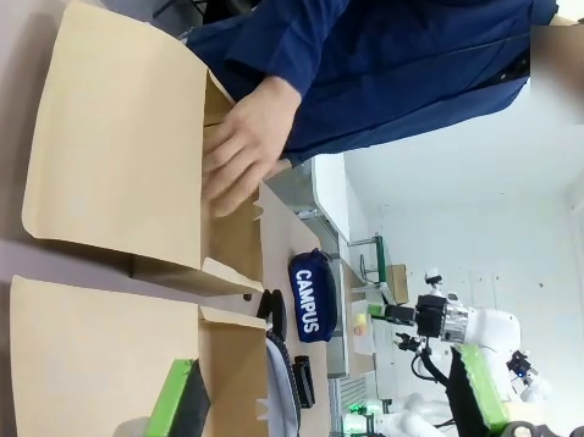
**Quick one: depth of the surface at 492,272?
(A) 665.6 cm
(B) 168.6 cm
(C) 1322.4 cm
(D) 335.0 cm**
D

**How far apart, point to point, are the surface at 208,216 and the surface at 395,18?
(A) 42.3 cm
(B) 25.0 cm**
A

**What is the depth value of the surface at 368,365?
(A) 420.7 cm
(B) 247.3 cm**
B

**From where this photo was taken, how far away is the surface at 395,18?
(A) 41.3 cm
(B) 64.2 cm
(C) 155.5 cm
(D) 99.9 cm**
B

